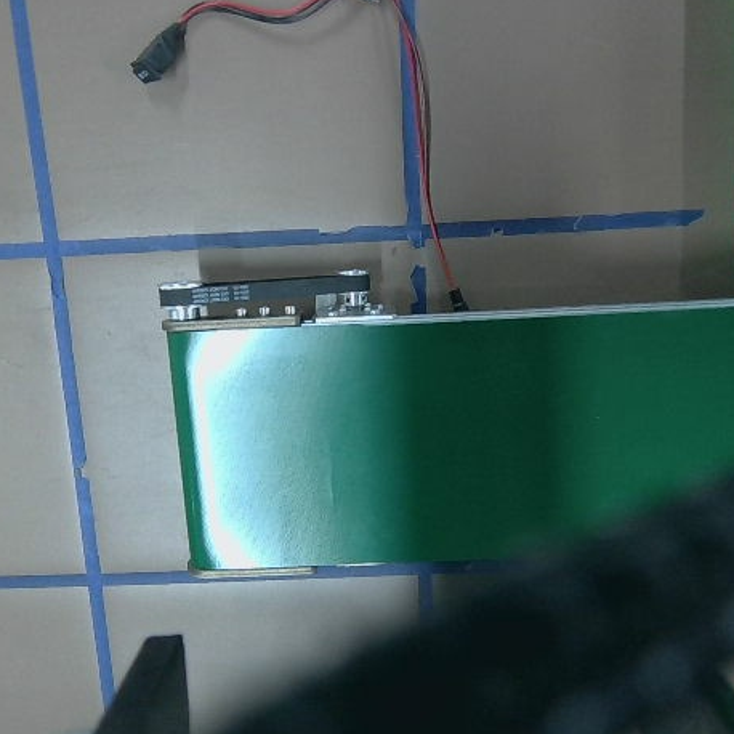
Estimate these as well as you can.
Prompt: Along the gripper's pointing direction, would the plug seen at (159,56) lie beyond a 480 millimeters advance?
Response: no

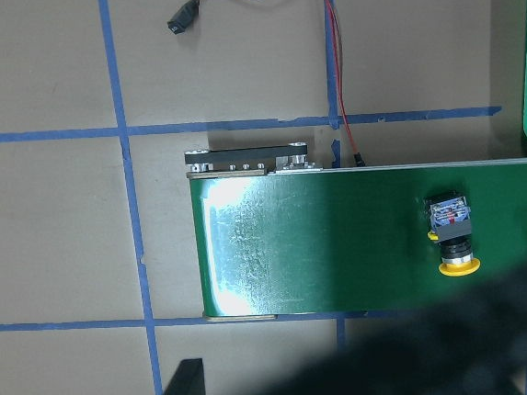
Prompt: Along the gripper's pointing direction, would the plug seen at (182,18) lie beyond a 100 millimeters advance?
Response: yes

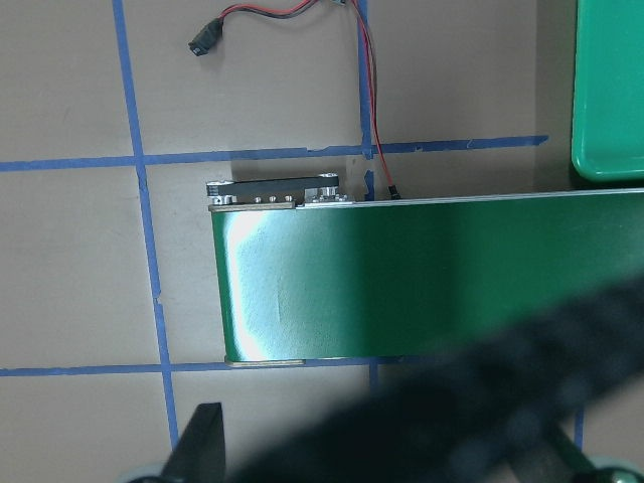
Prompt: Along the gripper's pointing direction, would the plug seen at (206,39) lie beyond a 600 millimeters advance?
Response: no

